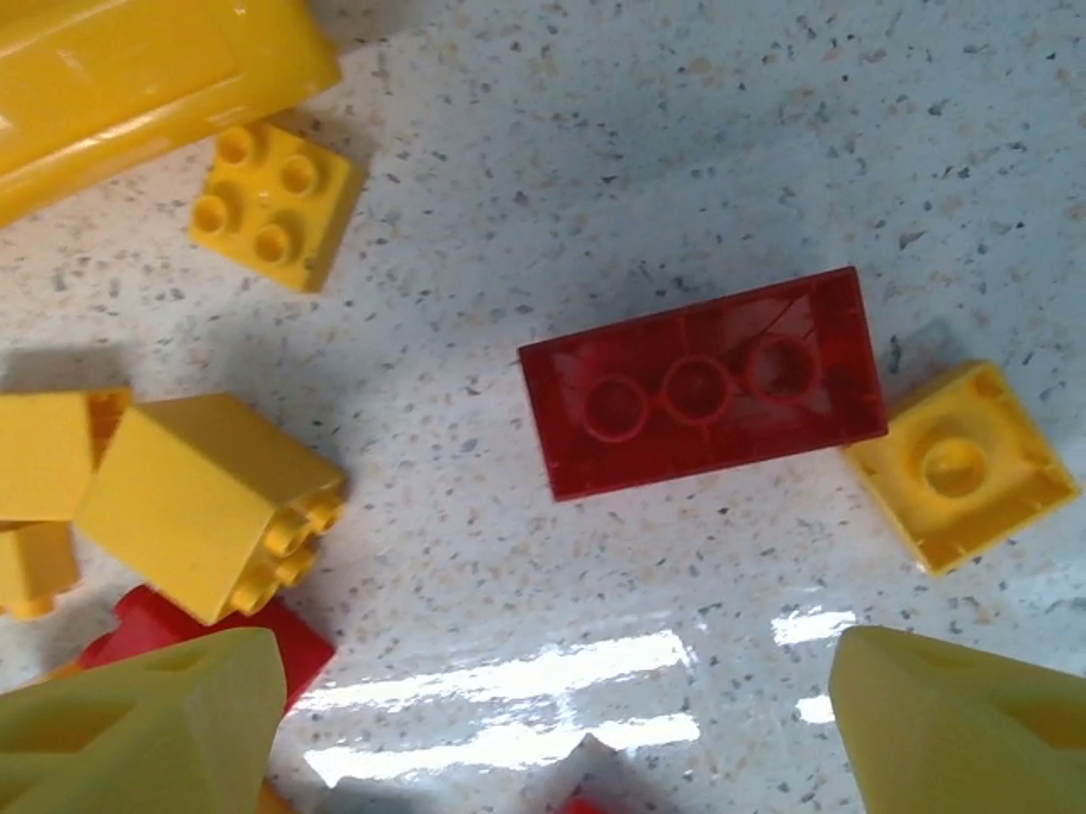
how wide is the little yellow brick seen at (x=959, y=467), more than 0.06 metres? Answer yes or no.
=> No
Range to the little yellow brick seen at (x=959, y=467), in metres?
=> Close to 0.13 metres.
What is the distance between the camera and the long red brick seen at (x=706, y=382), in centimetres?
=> 13 centimetres, roughly.
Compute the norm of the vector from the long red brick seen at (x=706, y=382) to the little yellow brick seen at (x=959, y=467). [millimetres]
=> My estimate is 55 millimetres.
